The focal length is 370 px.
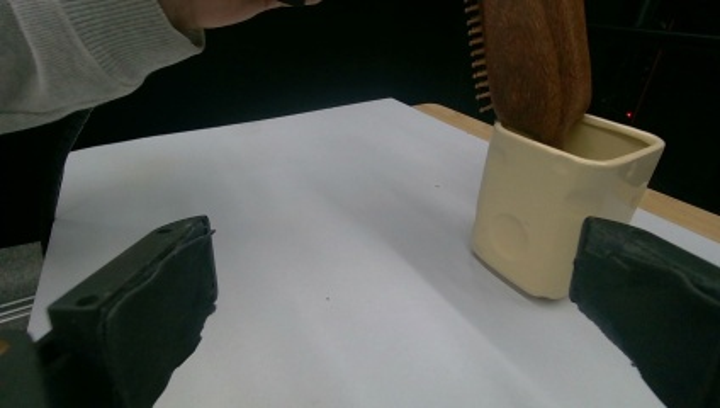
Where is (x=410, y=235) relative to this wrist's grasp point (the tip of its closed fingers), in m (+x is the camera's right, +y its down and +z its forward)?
(0.036, 0.021, 0.212)

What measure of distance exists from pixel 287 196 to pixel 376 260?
13.1 cm

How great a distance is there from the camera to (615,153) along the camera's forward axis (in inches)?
9.81

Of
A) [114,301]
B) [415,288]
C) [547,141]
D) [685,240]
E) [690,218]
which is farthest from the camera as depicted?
[690,218]

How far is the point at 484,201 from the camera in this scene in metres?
0.27

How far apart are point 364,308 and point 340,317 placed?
0.02 meters

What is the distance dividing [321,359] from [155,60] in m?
0.22

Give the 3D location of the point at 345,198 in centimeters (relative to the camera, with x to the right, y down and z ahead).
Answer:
(-1.4, -0.6, 37.7)

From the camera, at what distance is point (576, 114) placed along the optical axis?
0.810ft

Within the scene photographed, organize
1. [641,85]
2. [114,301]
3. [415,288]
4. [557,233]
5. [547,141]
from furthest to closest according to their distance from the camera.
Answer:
1. [641,85]
2. [415,288]
3. [547,141]
4. [557,233]
5. [114,301]

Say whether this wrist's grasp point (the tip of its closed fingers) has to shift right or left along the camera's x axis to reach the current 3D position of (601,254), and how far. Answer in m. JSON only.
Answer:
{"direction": "right", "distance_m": 0.042}

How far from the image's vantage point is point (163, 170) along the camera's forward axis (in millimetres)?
419

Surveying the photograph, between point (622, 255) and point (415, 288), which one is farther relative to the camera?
point (415, 288)

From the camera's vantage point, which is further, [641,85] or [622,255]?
[641,85]

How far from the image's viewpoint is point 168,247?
7.3 centimetres

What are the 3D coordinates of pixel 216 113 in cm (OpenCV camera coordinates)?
(-30.5, -19.3, 78.6)

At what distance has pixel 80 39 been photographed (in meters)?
0.22

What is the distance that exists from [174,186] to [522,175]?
0.34 m

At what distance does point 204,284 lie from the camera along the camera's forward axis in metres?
0.08

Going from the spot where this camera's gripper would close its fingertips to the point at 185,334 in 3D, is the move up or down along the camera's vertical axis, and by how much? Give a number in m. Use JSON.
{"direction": "down", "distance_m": 0.021}

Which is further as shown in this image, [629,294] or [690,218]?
[690,218]

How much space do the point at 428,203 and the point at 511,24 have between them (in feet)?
0.61

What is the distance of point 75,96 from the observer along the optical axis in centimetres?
24.1

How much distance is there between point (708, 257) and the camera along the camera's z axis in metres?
0.30

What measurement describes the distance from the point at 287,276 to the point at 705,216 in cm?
42.8

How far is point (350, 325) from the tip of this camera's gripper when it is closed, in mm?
148

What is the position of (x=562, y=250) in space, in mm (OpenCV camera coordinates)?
(126, 29, 228)
